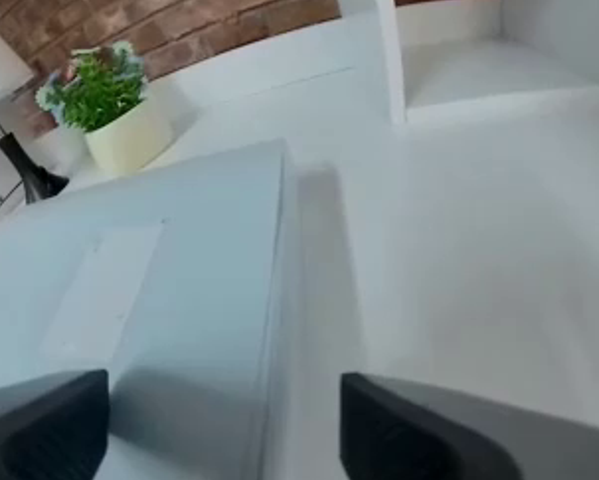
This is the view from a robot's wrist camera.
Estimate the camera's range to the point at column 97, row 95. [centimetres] about 30.5 cm
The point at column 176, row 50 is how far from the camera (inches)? about 18.9 in
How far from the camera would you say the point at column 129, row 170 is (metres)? about 0.370 m
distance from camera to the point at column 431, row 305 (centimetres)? about 17.1 cm
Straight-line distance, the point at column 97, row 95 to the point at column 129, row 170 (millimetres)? about 114 mm
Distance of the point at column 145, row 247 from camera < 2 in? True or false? false
